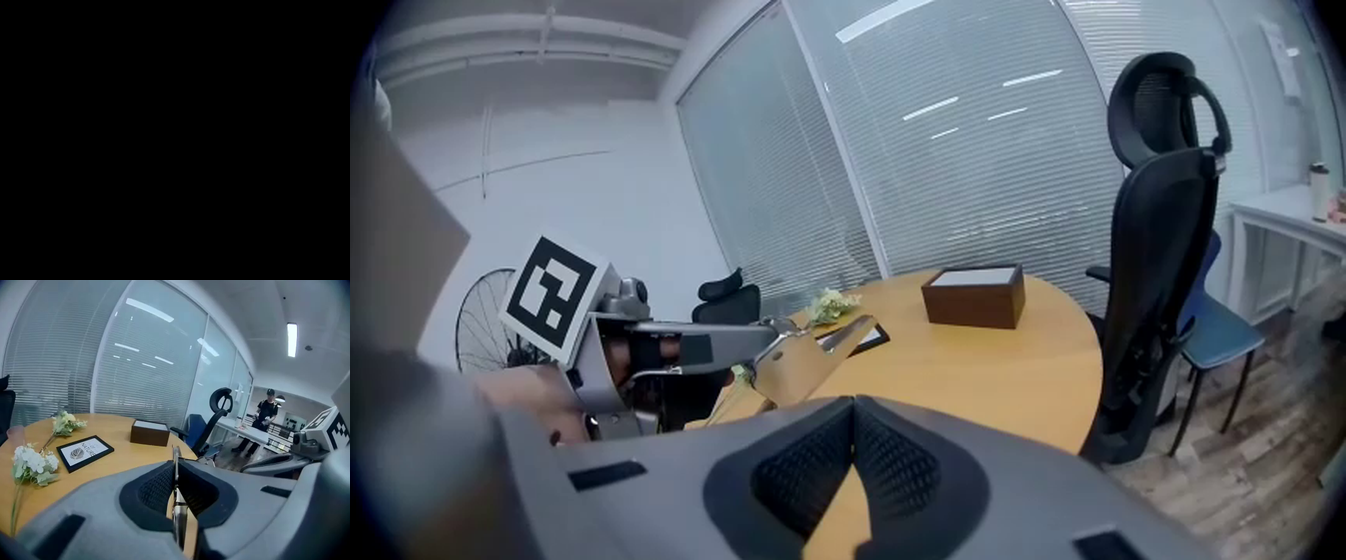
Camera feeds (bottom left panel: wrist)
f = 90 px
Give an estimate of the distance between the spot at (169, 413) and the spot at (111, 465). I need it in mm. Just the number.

918

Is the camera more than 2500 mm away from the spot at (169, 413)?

nope

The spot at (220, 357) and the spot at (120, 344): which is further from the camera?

spot at (220, 357)

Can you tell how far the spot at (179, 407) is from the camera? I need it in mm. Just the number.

1226

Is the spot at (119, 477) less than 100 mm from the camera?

yep

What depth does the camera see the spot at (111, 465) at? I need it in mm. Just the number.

292

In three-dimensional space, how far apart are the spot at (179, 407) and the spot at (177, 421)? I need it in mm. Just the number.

194

